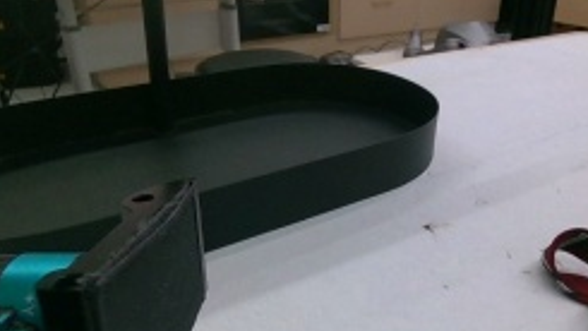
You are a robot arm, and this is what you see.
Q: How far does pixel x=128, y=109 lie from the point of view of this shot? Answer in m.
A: approximately 0.349m
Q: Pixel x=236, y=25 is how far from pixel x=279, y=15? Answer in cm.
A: approximately 100.3cm
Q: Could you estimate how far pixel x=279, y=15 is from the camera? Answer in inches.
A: approximately 119.1in
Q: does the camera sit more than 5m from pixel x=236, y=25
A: no
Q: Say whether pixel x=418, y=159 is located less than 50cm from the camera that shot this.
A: yes
